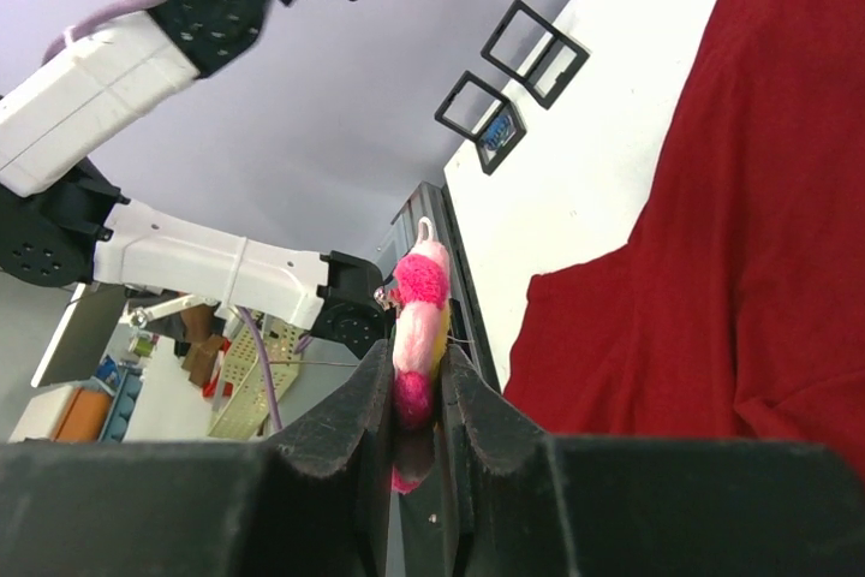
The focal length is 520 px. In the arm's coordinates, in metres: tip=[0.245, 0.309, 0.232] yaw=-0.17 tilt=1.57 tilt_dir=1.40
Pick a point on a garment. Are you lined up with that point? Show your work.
Garment: at (787, 241)
Spot straight below the gripper: (793, 494)
Error right in the picture ≈ 0.053 m
Error up in the picture ≈ 0.126 m
Picture right, in the arm's axes = (cos(yaw), sin(yaw)) = (cos(-0.17), sin(-0.17)) = (0.986, -0.169)
Picture up, in the arm's axes = (-sin(yaw), cos(yaw)) = (0.169, 0.986)
Move = error right · picture right + error up · picture up = 0.053 · (0.986, -0.169) + 0.126 · (0.169, 0.986) = (0.074, 0.115) m
New position = tip + move = (0.245, 0.309) + (0.074, 0.115) = (0.319, 0.424) m
Length of the move = √(0.074² + 0.115²) = 0.137 m
Lined up (within 0.02 m)? 0.137 ≥ 0.02, so no
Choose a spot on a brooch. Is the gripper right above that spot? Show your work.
Brooch: at (417, 326)
Spot straight below the gripper: (793, 494)
Error right in the picture ≈ 0.023 m (as if seen from straight overhead; perspective puts the point's pixel left of the landing spot)
Error up in the picture ≈ -0.011 m (as if seen from straight overhead; perspective puts the point's pixel above the landing spot)
Picture right, in the arm's axes = (cos(yaw), sin(yaw)) = (cos(-0.17), sin(-0.17)) = (0.986, -0.169)
Picture up, in the arm's axes = (-sin(yaw), cos(yaw)) = (0.169, 0.986)
Move = error right · picture right + error up · picture up = 0.023 · (0.986, -0.169) + (-0.011) · (0.169, 0.986) = (0.021, -0.015) m
New position = tip + move = (0.245, 0.309) + (0.021, -0.015) = (0.266, 0.294) m
Length of the move = √(0.021² + (-0.015)²) = 0.026 m
Lined up (within 0.02 m)? 0.026 ≥ 0.02, so no
